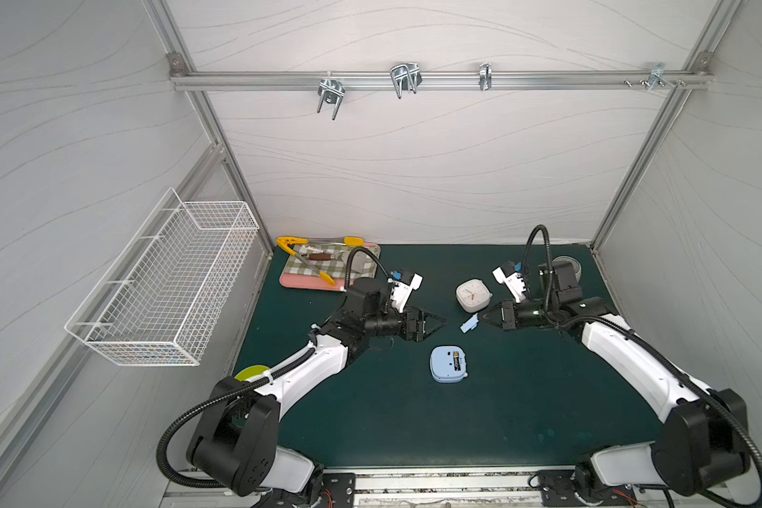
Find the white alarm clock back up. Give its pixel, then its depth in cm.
(474, 294), 106.3 cm
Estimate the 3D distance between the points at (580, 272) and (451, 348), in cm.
48.7
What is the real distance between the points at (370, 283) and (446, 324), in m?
0.193
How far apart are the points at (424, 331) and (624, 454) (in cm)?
40.7
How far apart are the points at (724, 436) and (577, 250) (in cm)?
87.8
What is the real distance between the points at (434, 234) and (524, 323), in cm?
60.5
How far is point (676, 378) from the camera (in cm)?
46.8
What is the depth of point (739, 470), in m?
0.438
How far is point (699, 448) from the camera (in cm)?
41.9
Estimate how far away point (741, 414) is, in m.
0.435
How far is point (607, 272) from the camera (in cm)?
123.9
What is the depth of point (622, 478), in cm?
59.3
